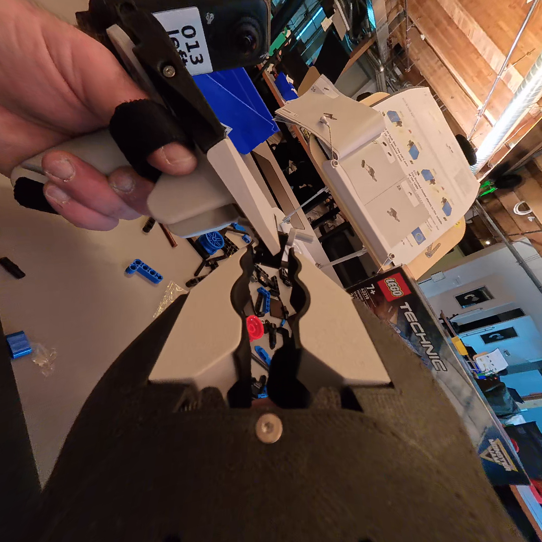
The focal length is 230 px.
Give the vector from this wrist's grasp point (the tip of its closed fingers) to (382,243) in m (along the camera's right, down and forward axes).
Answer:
(0.193, -0.033, 0.243)

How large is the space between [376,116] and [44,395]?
554 millimetres

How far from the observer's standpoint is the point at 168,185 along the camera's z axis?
0.13 meters

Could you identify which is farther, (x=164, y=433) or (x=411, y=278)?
(x=411, y=278)

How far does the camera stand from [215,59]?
0.555 ft

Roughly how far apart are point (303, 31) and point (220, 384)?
23.823 feet

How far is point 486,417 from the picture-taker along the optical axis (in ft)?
0.83

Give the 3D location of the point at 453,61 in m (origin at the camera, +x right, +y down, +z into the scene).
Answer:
(3.574, -4.087, 4.446)

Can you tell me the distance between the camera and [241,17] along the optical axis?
14.9 cm

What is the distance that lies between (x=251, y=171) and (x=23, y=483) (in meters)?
0.58

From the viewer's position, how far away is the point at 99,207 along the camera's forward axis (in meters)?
0.14

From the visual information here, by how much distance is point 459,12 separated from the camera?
371.7 centimetres

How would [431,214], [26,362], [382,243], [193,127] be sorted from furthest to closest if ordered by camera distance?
[431,214] > [382,243] > [26,362] > [193,127]

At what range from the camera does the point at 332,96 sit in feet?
1.44

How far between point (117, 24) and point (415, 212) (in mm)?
478

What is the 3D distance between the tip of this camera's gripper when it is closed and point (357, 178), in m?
0.33

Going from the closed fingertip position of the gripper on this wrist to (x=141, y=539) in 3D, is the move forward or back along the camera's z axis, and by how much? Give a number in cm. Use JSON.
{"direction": "back", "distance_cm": 11.6}

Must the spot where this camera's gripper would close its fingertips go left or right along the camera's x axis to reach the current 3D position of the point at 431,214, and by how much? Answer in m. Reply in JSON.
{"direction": "right", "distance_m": 0.317}

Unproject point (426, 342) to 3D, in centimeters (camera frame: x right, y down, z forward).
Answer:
(19.2, 8.8, 27.9)

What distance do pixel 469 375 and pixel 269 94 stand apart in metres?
2.55

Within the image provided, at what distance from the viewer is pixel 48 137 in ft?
0.42

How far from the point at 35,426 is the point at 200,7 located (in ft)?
0.89

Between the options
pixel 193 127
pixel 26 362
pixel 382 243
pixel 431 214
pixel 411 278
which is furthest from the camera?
pixel 431 214

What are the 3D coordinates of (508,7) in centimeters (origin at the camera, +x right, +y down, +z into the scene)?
(319.7, -355.1, 306.4)

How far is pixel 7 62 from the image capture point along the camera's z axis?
9.9 cm

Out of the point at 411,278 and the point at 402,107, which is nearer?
the point at 411,278

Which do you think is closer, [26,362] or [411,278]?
[26,362]
